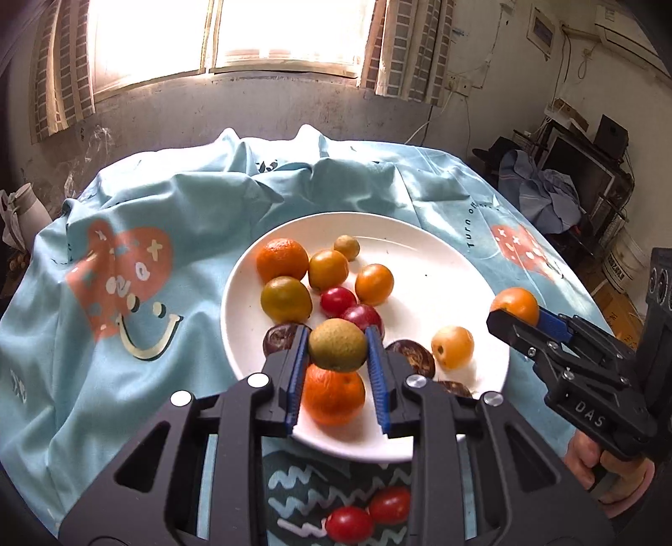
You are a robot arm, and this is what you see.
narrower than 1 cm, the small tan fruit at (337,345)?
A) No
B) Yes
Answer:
A) No
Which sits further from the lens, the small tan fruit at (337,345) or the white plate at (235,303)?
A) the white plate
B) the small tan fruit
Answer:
A) the white plate
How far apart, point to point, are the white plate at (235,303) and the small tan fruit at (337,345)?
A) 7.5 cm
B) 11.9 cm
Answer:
B) 11.9 cm
